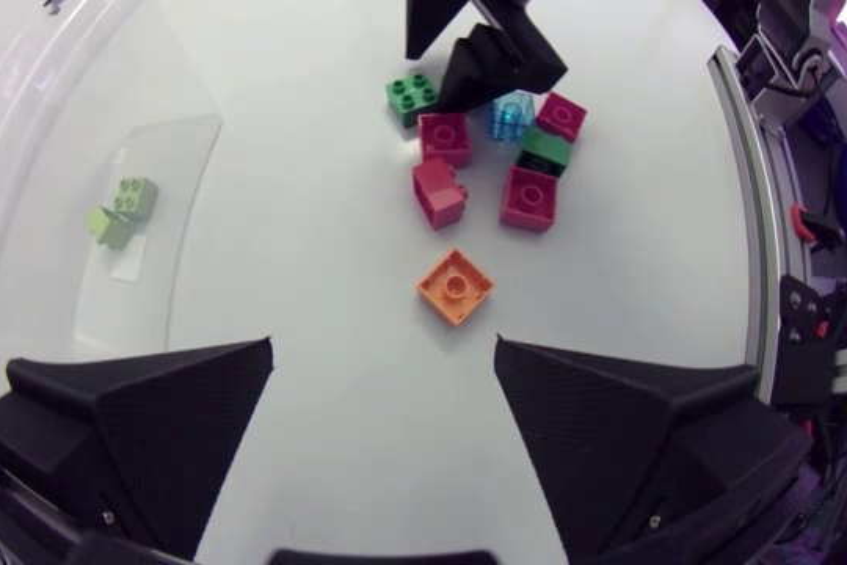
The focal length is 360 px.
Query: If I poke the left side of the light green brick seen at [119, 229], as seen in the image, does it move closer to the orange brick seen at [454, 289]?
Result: yes
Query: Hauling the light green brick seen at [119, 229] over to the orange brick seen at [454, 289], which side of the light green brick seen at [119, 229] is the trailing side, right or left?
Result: left
